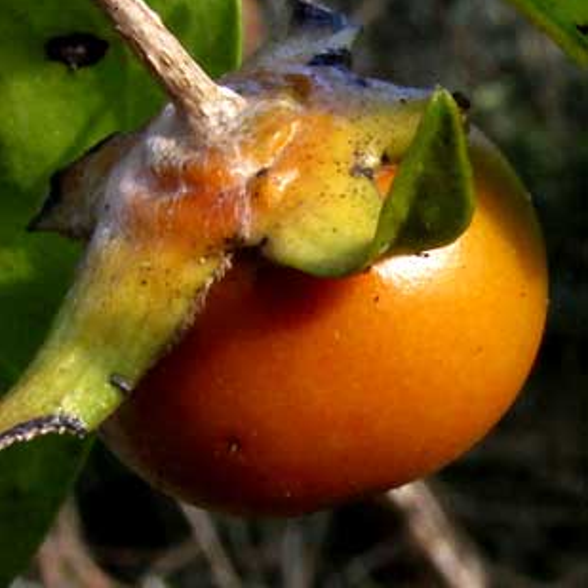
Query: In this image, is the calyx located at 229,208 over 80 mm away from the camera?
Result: yep
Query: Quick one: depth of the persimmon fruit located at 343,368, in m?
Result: 0.12
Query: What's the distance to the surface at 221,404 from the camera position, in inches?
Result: 5
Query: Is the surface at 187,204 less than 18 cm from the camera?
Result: yep
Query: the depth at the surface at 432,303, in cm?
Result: 12
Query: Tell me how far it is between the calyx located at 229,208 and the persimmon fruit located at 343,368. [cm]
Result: 1
